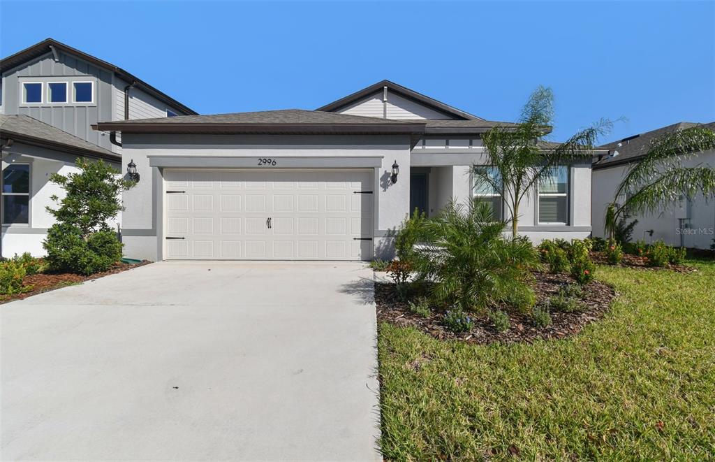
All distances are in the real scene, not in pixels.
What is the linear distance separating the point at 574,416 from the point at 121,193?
1110 cm

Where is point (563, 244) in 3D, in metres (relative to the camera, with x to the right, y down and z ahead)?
(5.79, 0.37, 9.62)

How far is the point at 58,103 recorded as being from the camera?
12828 millimetres

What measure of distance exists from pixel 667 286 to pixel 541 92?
14.9 ft

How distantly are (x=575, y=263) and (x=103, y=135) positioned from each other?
1544 centimetres

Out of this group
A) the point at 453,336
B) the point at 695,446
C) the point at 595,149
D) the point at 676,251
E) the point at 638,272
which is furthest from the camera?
the point at 595,149

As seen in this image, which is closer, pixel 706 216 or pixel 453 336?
pixel 453 336

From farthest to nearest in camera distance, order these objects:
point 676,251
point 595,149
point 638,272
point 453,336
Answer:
point 595,149, point 676,251, point 638,272, point 453,336

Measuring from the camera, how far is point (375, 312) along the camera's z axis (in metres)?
4.73

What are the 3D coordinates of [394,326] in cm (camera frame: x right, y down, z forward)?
(45, 115, 416)

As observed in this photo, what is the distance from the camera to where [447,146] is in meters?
10.6

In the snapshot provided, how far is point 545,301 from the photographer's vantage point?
4.84 meters

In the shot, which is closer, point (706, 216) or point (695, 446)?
point (695, 446)

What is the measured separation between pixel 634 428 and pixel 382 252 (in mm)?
6810

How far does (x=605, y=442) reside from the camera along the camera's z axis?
7.14 ft

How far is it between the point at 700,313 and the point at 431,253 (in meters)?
3.67

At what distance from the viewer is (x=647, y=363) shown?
10.5ft

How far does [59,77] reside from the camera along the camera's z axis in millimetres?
12852

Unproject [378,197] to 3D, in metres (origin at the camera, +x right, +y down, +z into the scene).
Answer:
(0.54, -0.87, 8.95)

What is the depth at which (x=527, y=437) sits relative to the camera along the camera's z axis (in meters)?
2.20

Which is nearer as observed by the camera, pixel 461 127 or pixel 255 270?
pixel 255 270

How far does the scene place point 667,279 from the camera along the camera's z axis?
6.62 m

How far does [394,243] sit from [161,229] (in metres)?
6.09
